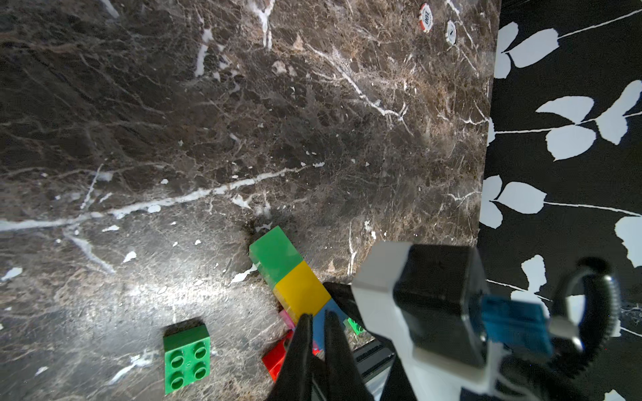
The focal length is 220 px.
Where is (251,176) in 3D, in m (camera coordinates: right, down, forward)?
(-0.061, -0.017, 0.217)

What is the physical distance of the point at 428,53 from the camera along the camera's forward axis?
391 millimetres

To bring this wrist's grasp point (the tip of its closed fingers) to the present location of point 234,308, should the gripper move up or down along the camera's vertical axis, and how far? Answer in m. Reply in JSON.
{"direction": "down", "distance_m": 0.053}

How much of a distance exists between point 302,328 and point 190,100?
0.593ft

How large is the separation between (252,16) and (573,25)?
0.752 metres

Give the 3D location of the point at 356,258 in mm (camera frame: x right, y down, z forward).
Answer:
(59, 84, 317)

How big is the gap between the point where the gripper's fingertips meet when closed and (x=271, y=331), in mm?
178

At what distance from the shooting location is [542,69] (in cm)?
55.4

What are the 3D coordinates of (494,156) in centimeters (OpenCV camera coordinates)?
(50.0, -9.9, 62.5)

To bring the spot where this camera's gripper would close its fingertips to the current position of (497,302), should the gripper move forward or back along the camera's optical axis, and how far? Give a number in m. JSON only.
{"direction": "back", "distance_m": 0.017}

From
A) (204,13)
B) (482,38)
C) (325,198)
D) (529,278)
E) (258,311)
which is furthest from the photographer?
(529,278)

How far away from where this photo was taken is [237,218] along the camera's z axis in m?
0.211

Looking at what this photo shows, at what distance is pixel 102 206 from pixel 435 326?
20.6cm

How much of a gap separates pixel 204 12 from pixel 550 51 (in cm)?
77.5

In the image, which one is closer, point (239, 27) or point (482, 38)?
point (239, 27)

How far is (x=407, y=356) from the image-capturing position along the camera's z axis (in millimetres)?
91

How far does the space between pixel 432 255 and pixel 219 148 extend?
17.9cm

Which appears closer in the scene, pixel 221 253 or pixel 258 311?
pixel 221 253

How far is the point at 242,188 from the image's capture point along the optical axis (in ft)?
0.695

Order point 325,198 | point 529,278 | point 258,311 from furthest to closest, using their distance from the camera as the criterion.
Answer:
point 529,278
point 325,198
point 258,311

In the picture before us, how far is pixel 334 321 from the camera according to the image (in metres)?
0.086

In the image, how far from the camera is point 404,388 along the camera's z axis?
105mm

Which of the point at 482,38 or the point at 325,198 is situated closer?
the point at 325,198

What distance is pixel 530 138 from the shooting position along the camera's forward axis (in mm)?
570

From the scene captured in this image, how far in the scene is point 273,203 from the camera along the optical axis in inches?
9.14

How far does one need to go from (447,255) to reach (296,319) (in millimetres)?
113

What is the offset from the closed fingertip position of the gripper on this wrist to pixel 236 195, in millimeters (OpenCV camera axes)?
(-73, -50, 113)
